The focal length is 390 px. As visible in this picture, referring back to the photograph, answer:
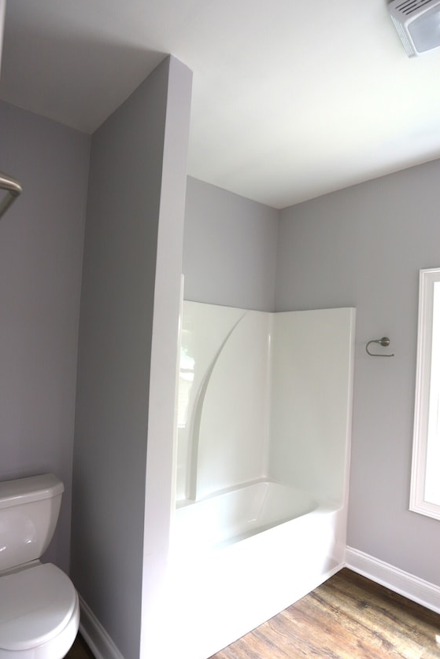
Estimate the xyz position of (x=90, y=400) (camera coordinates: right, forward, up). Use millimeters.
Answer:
(-658, 1985, -364)

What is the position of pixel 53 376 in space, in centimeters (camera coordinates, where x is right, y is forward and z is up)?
(-88, 208, -25)

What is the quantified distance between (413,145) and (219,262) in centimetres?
137

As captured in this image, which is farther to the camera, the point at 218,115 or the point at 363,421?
the point at 363,421

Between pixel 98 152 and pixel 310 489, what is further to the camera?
pixel 310 489

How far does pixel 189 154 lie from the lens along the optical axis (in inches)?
95.3

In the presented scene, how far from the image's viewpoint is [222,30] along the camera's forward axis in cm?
148

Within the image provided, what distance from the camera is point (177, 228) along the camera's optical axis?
1.60 metres

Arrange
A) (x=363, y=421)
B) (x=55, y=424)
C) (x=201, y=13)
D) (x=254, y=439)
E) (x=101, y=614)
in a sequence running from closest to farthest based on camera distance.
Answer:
(x=201, y=13), (x=101, y=614), (x=55, y=424), (x=363, y=421), (x=254, y=439)

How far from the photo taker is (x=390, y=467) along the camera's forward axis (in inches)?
93.1

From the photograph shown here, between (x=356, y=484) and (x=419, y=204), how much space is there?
1.83m

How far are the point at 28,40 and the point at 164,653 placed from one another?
2.49 metres

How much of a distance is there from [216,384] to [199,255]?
906 millimetres

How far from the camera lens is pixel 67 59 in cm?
169

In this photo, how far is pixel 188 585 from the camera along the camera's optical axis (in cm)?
166

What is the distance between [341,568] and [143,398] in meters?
1.97

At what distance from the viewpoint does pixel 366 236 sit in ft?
8.54

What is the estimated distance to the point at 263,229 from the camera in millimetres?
3147

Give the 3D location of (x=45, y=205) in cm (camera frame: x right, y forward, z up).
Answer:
(-90, 209, 64)

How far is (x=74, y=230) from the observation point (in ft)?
7.14

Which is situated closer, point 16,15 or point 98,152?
point 16,15

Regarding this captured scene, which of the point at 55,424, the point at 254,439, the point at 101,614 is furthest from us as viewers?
the point at 254,439

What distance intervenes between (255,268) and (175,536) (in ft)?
6.49
